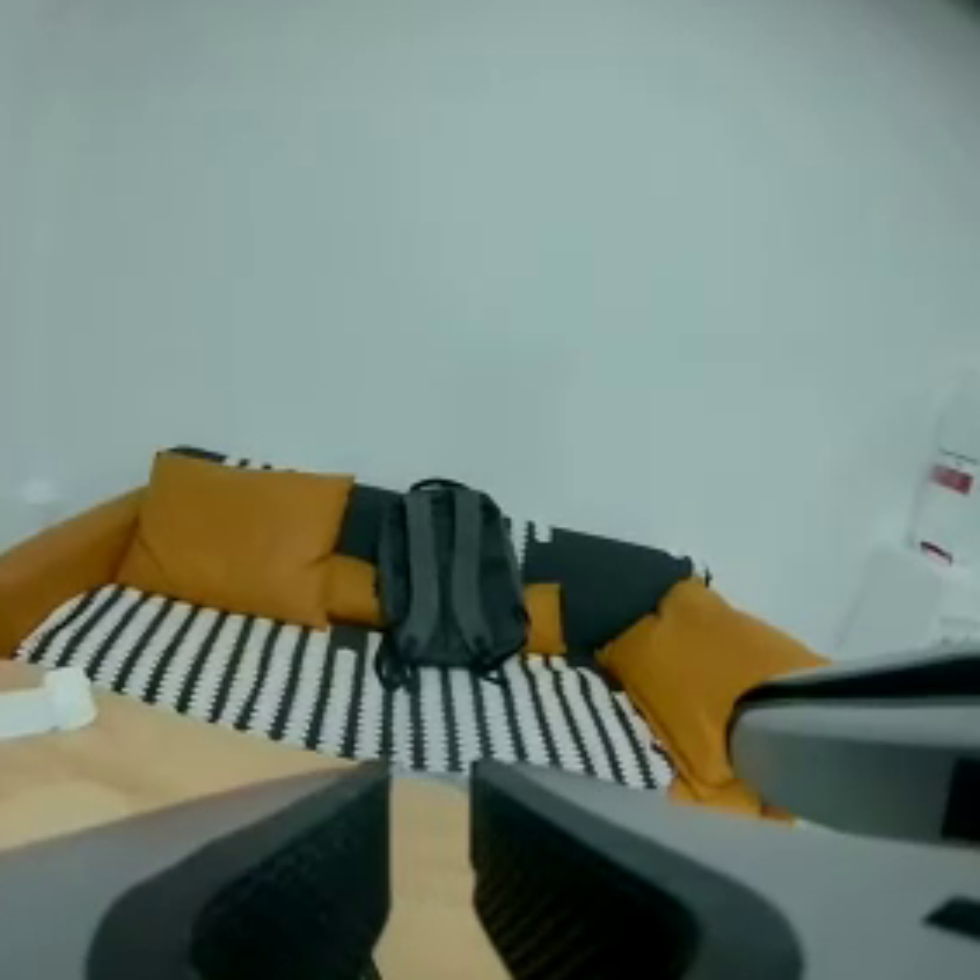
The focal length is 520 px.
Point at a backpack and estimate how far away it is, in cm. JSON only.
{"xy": [450, 578], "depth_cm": 119.8}
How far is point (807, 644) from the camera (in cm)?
143.5
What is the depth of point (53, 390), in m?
1.406
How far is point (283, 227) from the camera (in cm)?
126.0
